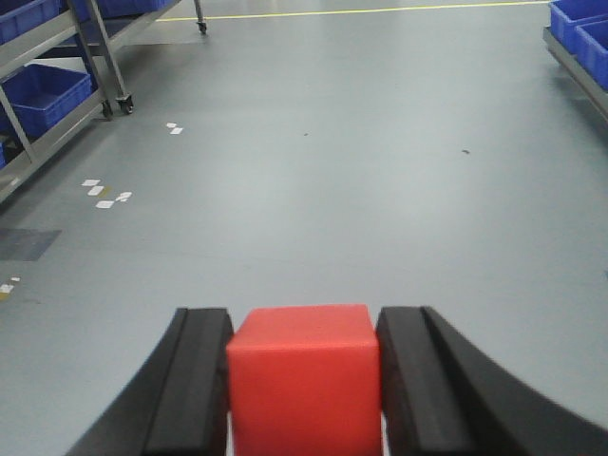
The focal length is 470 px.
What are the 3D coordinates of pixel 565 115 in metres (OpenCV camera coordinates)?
(1.121, -0.416, 2.055)

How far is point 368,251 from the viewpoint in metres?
1.527

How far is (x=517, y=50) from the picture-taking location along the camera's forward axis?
8.775 feet

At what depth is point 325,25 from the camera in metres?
3.491

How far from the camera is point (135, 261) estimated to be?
5.346 ft

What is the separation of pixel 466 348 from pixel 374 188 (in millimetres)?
1722

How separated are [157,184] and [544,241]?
1.483 meters

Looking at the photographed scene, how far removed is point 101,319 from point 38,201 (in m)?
0.859

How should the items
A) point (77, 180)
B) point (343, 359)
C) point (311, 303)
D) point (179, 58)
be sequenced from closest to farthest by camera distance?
point (343, 359) < point (311, 303) < point (77, 180) < point (179, 58)

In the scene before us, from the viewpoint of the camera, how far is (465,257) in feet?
4.773

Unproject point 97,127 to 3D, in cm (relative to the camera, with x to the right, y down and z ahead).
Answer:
(-110.6, -45.2, 255.1)

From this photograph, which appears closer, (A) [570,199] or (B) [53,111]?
(A) [570,199]

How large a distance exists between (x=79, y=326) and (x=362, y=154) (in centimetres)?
123.5

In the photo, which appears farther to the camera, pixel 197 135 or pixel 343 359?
pixel 197 135

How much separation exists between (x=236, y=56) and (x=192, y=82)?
0.441 m

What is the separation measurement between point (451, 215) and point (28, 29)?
1.889 meters

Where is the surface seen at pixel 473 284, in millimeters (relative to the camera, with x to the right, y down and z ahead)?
(486, 208, 1369)

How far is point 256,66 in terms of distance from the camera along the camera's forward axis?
118.25 inches

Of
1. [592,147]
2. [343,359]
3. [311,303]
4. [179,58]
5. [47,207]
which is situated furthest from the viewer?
[179,58]

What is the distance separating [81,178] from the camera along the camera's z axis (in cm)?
214.0

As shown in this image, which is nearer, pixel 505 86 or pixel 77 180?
pixel 77 180

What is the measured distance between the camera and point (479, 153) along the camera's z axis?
1.901 meters

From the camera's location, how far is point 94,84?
8.191ft
